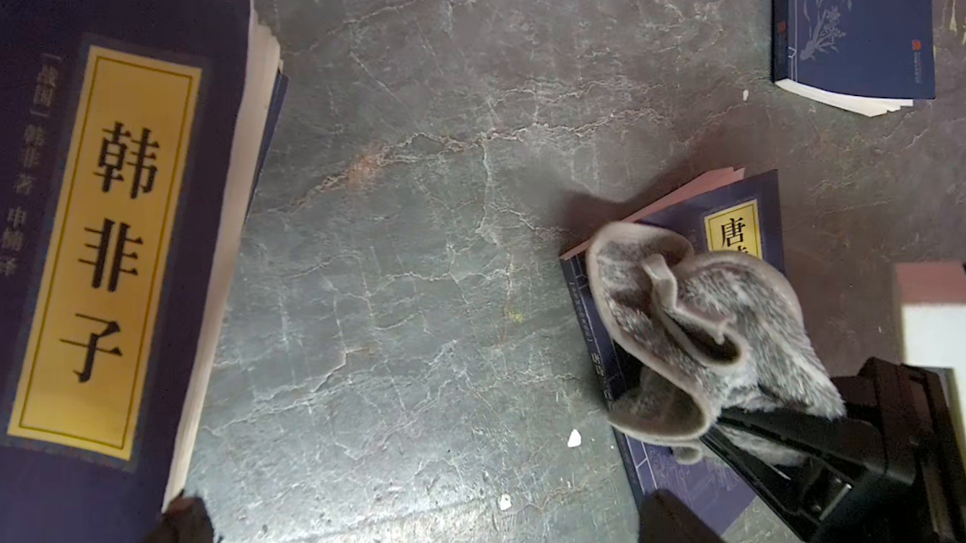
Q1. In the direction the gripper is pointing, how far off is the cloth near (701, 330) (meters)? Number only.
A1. 0.113

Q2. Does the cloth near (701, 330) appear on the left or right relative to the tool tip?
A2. right

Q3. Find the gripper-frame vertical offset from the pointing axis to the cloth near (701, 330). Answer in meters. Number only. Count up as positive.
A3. -0.042

